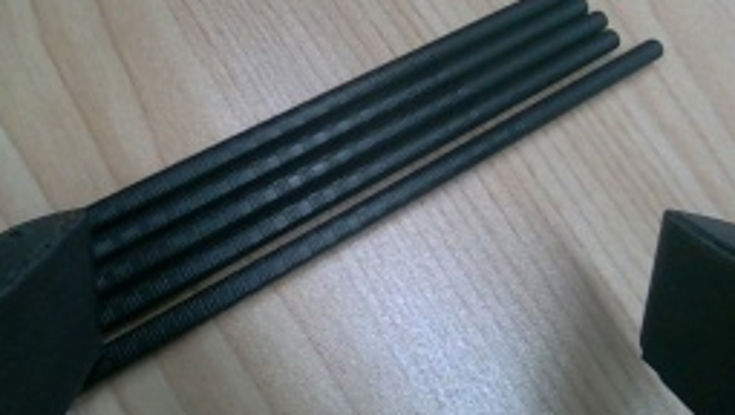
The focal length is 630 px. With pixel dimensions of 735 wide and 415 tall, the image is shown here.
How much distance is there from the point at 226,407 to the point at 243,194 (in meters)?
0.035

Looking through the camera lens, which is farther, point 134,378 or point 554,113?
point 554,113

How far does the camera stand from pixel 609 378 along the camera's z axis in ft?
0.347

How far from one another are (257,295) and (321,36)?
0.175ft

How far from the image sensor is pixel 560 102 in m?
0.121

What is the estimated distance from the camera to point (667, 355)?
0.091 m

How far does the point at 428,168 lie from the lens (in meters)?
0.113

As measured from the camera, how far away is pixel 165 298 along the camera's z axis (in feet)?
0.329

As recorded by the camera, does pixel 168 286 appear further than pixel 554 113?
No

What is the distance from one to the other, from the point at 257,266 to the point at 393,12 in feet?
0.196

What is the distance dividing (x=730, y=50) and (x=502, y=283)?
0.071 metres

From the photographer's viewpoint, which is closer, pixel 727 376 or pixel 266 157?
pixel 727 376

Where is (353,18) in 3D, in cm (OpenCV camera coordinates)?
(-0.3, -3.8, 12.6)

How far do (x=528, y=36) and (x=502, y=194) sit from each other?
0.033 meters

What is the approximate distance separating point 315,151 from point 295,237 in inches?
0.63

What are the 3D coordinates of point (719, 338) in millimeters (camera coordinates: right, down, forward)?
(44, 16, 82)

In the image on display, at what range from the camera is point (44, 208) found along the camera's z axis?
10.5 cm

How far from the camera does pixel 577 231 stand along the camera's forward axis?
0.376ft

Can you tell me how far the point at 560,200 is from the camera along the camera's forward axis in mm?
116

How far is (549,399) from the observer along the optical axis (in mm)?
104

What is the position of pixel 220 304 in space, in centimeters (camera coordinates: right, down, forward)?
(-2.4, 1.6, 10.0)
